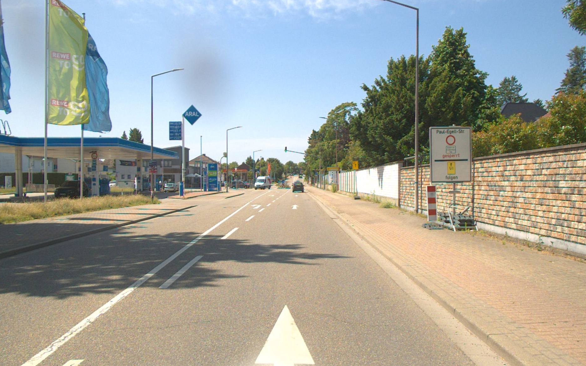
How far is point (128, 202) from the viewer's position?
3105cm

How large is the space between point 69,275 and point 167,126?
1830 inches

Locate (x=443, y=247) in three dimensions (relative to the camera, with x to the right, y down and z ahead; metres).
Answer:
(3.30, 1.34, 11.11)

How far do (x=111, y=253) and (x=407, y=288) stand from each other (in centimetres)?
670

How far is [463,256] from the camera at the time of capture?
31.8 feet

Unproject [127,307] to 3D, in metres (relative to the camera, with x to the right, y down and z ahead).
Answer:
(-2.03, 1.46, 6.25)

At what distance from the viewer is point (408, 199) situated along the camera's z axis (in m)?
24.2

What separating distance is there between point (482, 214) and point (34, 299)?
11987 mm

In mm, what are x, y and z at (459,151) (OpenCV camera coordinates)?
(5000, -916, 15243)

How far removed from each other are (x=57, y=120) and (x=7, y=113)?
12.9 ft

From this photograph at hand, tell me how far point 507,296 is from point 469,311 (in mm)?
971

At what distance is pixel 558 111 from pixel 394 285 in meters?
7.04

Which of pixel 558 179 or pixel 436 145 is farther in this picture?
pixel 436 145

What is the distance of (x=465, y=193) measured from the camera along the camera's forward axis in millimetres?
15746

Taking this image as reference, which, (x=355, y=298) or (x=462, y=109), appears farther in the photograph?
(x=462, y=109)

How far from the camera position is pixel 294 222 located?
19.1m

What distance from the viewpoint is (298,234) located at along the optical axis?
581 inches

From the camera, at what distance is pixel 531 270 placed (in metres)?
8.00

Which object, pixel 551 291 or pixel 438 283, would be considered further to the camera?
pixel 438 283

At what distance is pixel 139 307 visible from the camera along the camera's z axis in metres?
6.18

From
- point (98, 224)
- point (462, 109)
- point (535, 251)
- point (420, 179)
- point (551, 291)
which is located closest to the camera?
point (551, 291)

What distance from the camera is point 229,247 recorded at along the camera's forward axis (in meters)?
11.5

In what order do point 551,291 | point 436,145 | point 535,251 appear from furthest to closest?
point 436,145, point 535,251, point 551,291
